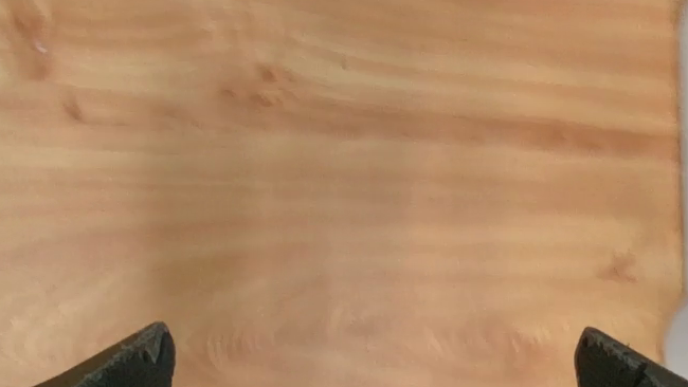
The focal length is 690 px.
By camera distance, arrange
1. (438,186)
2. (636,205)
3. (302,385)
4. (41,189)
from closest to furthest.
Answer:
1. (41,189)
2. (302,385)
3. (438,186)
4. (636,205)

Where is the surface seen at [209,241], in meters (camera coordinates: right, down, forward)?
(-0.056, 0.021, 0.289)

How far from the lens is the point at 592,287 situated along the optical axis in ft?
1.094

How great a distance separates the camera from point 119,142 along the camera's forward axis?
0.282 metres

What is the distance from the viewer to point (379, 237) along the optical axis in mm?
307

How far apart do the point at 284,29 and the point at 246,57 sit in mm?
21

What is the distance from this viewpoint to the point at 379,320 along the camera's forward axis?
305mm

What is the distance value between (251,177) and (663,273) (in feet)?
0.706

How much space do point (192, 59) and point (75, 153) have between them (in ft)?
0.197

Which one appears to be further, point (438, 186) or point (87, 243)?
point (438, 186)

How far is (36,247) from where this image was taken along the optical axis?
0.272m

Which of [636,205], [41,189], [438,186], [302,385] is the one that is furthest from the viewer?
[636,205]

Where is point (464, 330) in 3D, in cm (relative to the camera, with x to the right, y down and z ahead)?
(5.6, 6.4, 31.5)

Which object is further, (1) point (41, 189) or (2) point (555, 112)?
(2) point (555, 112)

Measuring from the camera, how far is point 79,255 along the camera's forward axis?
0.276m

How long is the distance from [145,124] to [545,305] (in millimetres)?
200

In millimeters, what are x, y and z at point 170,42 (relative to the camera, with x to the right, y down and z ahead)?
(-70, -60, 289)

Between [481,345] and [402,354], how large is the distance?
0.039 metres

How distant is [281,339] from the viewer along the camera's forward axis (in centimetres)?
29.4

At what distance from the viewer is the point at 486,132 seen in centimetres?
32.3

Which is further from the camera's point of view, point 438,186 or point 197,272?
point 438,186

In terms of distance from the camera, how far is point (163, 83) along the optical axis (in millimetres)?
287

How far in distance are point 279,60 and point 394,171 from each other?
6.9 cm
